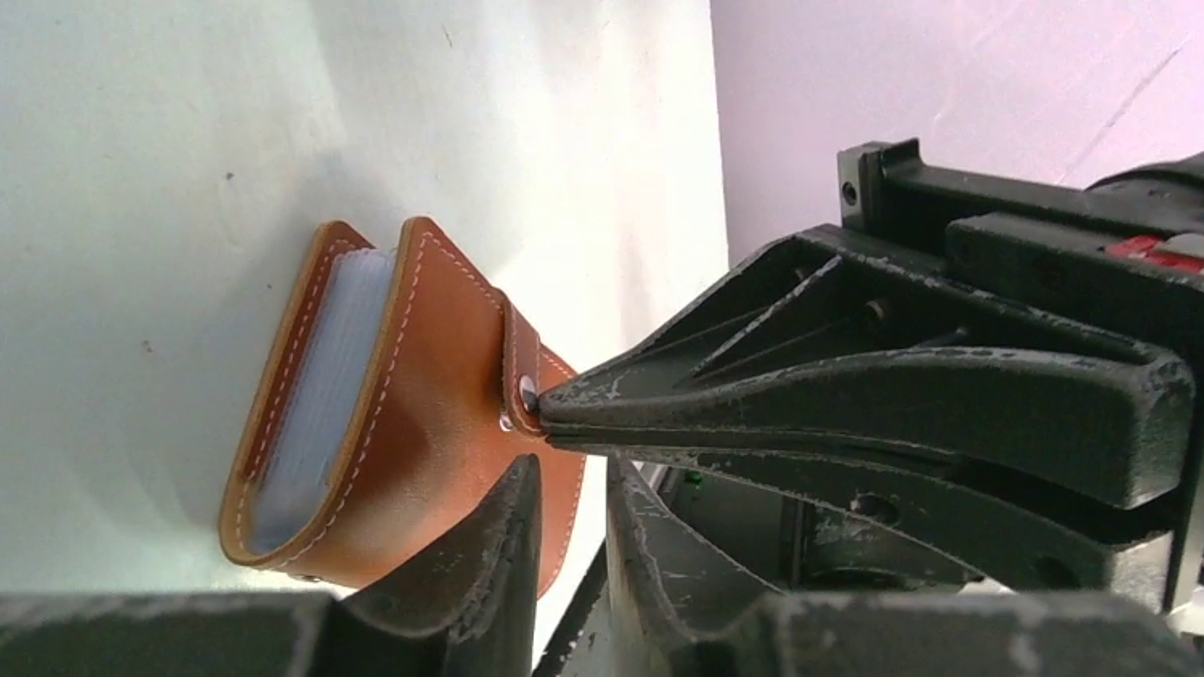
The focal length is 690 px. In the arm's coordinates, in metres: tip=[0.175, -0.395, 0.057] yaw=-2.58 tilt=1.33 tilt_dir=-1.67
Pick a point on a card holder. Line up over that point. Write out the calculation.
Card holder: pixel (412, 365)
Where the gripper would land: (571, 470)
Error right in the picture ≈ -0.024 m
Error up in the picture ≈ 0.022 m
Picture right, in the arm's axes = (cos(yaw), sin(yaw)) = (cos(-2.58), sin(-2.58)) = (-0.846, -0.533)
Picture up, in the arm's axes = (-sin(yaw), cos(yaw)) = (0.533, -0.846)
Move = error right × picture right + error up × picture up = -0.024 × (-0.846, -0.533) + 0.022 × (0.533, -0.846) = (0.032, -0.006) m
Target = tip + move = (0.175, -0.395) + (0.032, -0.006) = (0.207, -0.401) m
Length of the move = √(0.032² + (-0.006)²) = 0.033 m
Lined up already (within 0.02 m)? 0.033 ≥ 0.02, so no
